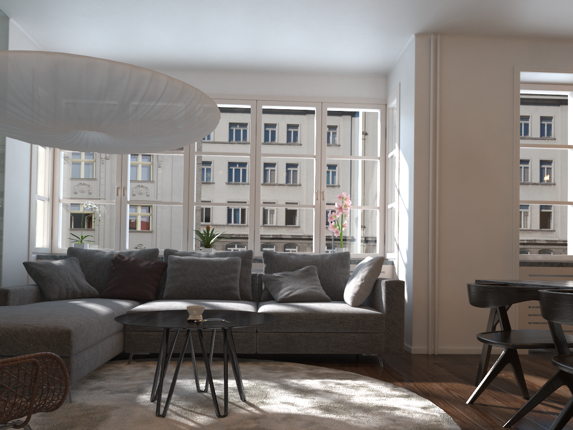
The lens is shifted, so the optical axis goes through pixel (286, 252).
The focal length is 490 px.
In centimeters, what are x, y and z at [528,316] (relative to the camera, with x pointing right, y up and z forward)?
(212, -56, 433)

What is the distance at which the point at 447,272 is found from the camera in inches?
170

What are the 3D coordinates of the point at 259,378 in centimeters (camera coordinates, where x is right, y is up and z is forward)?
(-17, -82, 321)

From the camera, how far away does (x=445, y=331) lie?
4.30 meters

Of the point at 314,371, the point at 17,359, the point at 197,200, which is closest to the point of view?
the point at 17,359

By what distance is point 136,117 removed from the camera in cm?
247

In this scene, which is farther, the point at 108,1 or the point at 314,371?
the point at 108,1

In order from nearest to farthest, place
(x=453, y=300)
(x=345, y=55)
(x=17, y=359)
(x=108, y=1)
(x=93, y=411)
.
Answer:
1. (x=17, y=359)
2. (x=93, y=411)
3. (x=108, y=1)
4. (x=453, y=300)
5. (x=345, y=55)

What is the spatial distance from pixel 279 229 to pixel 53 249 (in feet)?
179

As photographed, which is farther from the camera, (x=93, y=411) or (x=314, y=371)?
(x=314, y=371)

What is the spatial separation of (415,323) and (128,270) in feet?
8.31

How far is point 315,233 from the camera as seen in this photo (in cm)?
521

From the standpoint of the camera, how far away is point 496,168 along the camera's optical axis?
4355 millimetres

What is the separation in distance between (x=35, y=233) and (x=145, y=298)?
112 feet

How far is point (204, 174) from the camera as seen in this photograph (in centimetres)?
6109

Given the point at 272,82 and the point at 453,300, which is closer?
the point at 453,300

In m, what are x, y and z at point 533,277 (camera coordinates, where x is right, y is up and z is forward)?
(2.17, -0.23, 4.34)

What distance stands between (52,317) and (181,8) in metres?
2.63

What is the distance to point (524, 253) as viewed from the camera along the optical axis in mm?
47301

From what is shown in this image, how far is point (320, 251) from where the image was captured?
5206mm

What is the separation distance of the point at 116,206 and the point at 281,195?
180 feet

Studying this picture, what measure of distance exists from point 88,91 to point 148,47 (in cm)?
280

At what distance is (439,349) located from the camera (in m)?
4.28
